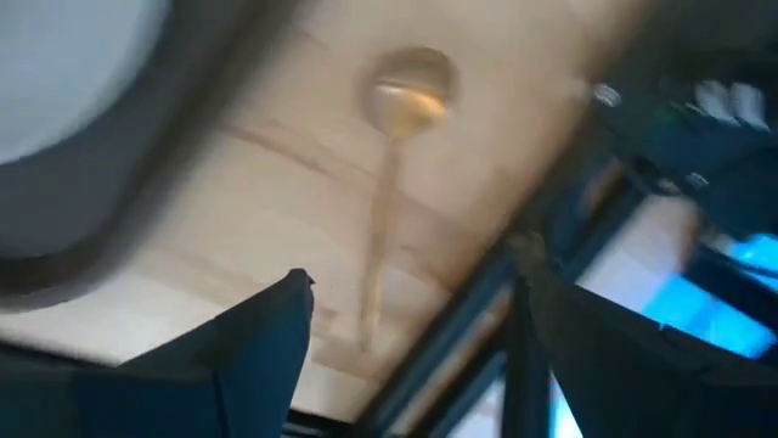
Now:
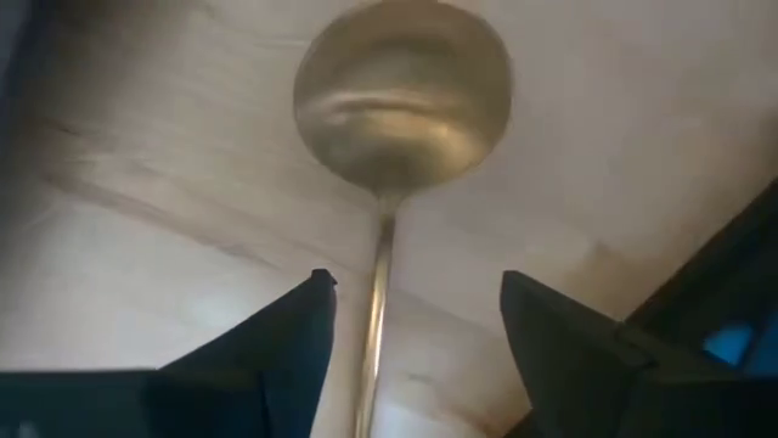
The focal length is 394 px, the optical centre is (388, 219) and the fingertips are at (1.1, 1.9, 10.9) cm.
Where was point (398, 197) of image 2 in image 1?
[401, 139]
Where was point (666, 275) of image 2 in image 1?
[527, 183]
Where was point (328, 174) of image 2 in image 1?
[366, 126]
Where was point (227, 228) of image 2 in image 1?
[314, 154]
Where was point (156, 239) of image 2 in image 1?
[275, 161]
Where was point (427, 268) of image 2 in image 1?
[415, 179]
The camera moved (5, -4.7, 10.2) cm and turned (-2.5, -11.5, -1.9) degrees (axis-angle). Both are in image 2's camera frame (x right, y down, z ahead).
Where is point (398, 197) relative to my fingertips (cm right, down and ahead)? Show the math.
In image 1: (401, 139)
Lens distortion: small
With the camera's turn undone = (401, 139) rotated by (2.5, 11.5, 1.9) degrees = (485, 120)
Disparity in x = 485 - 398 = 87 px
Pixels from centre = 485 - 388 = 97 px
Depth = (focal length * move right - pixels from centre * move ahead) / disparity = (394 * 5 - 97 * 10.2) / 87 = (1970 - 989.4) / 87 = 980.6 / 87 = 11.3 cm
Right of the camera = (x - centre x) * depth / focal length = (398 - 388) * 11.3 / 394 = 0.3 cm
Down from the camera = (y - centre y) * depth / focal length = (197 - 219) * 11.3 / 394 = -0.6 cm
From the fingertips = (right, down, depth) - fingertips = (0.3, -0.6, 11.3) - (1.1, 1.9, 10.9) = (-0.8, -2.5, 0.4) cm
Between the fingers? no
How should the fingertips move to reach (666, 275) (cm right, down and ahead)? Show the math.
In image 1: (527, 183)
Lens distortion: small
With the camera's turn undone = (527, 183) rotated by (2.5, 11.5, 1.9) degrees = (627, 168)
Disparity in y = 168 - 275 = -107 px
Pixels from centre = 168 - 219 = -51 px
Depth = (focal length * move down - pixels from centre * move ahead) / disparity = (394 * (-4.7) - (-51) * 10.2) / (-107) = (-1851.8 - (-520.2)) / (-107) = -1331.6 / (-107) = 12.4 cm
Right of the camera: about 8.9 cm
Down from the camera: about 1.8 cm
From the fingertips = (right, down, depth) - fingertips = (8.9, 1.8, 12.4) - (1.1, 1.9, 10.9) = (7.8, -0.1, 1.5) cm
Between the fingers? no
